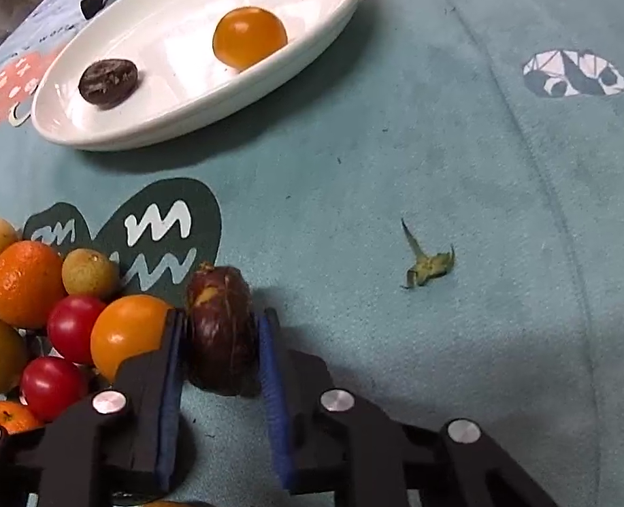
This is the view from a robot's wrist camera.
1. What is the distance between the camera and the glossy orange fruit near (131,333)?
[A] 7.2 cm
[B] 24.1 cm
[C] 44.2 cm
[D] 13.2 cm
D
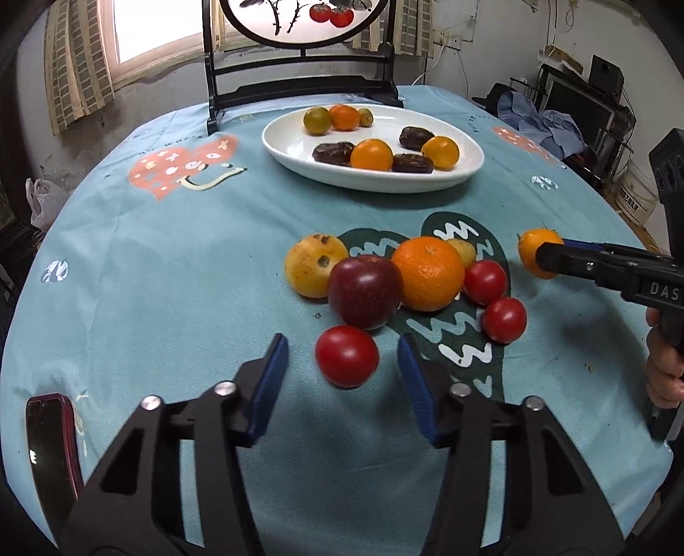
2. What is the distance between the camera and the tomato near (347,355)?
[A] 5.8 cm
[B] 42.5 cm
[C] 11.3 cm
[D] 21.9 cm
C
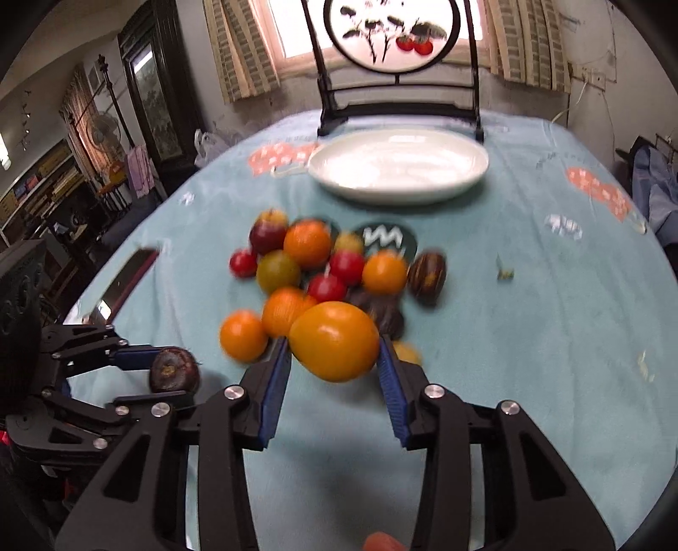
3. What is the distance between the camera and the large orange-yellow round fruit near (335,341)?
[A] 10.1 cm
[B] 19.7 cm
A
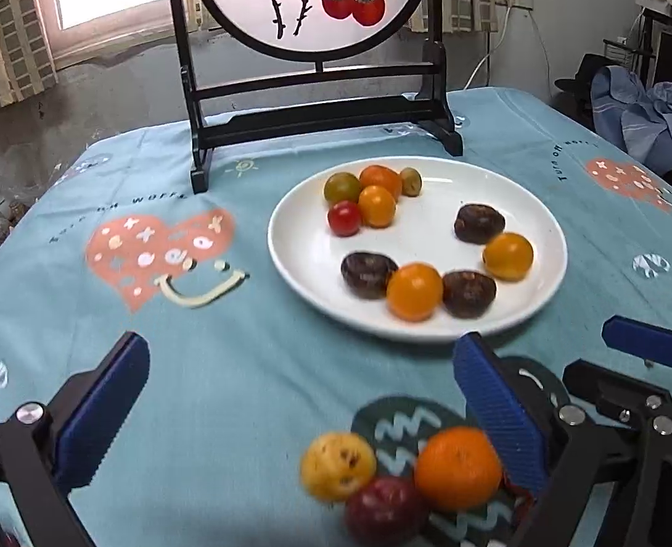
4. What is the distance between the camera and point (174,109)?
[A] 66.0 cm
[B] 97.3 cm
B
